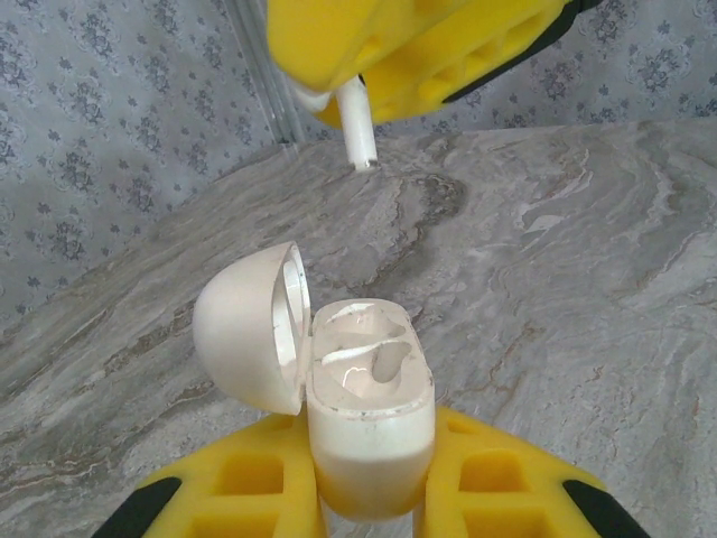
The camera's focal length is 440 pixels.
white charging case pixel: (370,415)
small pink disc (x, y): not in the image
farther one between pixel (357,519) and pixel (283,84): pixel (283,84)
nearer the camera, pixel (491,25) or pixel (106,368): pixel (491,25)
